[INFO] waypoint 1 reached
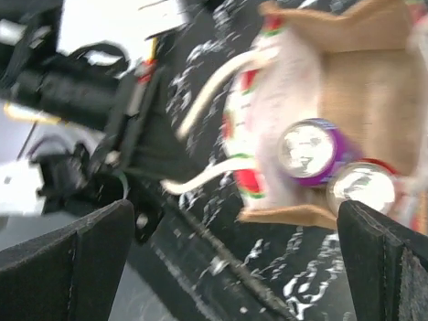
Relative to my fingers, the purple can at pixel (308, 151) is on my right.
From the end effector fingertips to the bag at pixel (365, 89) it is 0.324 m.
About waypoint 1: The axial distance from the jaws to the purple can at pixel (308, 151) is 0.136 m.
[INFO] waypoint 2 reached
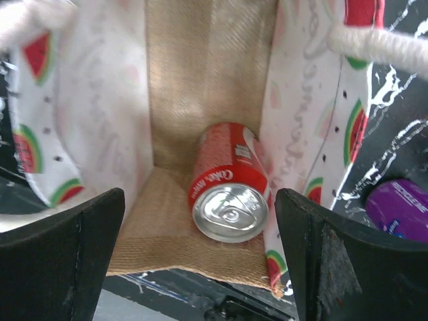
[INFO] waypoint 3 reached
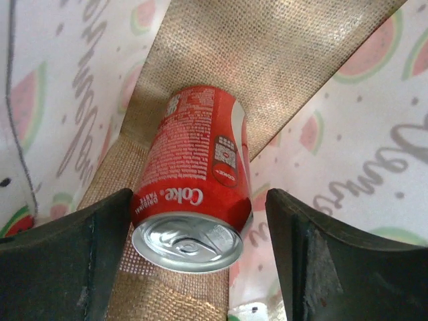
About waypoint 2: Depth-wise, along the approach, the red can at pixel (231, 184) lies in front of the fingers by 0.021 m.
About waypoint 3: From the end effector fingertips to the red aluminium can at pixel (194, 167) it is 0.026 m.
